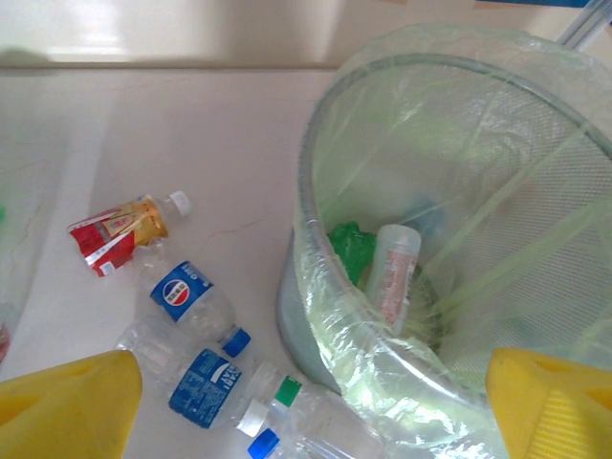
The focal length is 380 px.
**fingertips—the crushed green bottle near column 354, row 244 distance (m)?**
My estimate: 0.375 meters.

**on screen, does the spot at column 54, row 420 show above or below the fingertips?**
In the camera image, the spot at column 54, row 420 is below the fingertips.

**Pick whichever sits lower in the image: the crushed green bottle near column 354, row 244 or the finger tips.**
The finger tips are lower in the image.

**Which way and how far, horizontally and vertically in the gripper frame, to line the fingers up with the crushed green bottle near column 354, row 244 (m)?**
Move 0.055 meters right and 0.146 meters down.

